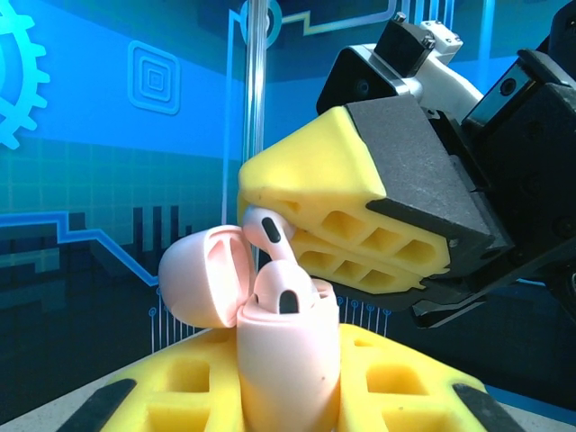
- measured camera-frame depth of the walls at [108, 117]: 58cm
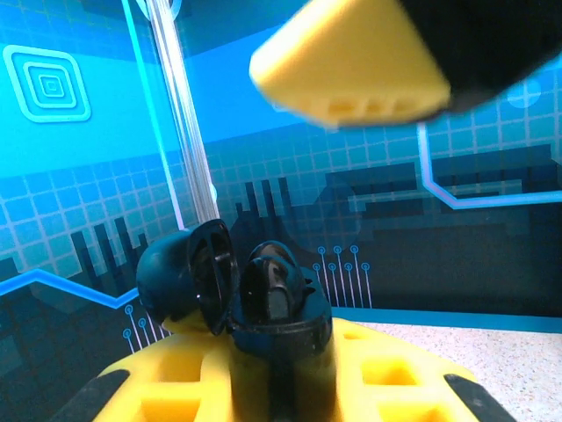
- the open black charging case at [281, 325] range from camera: 6cm
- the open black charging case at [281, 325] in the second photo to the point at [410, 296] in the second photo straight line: 70cm
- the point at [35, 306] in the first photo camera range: 51cm
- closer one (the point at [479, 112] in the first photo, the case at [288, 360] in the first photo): the case at [288, 360] in the first photo
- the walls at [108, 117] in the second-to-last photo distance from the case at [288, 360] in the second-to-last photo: 63cm
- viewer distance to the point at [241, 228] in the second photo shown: 83cm
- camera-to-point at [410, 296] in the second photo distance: 69cm
